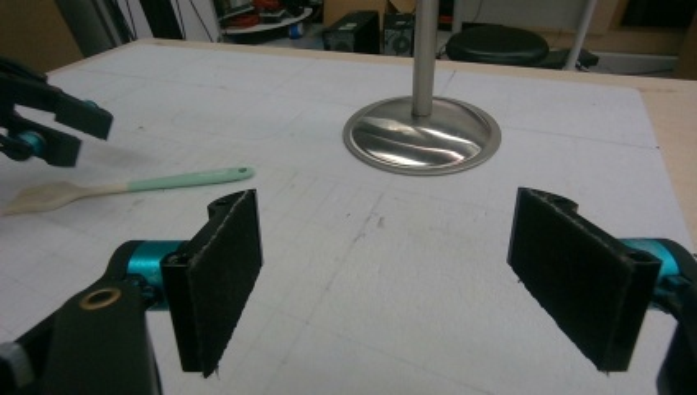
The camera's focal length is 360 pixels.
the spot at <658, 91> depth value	38.0 cm.
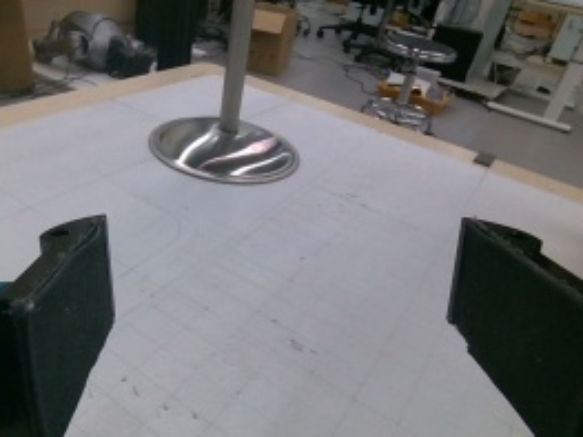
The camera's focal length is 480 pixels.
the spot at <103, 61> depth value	238.3 cm.
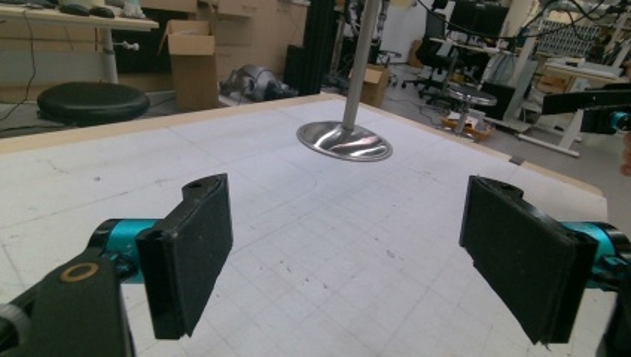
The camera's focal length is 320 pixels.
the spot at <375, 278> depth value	25.2 cm.
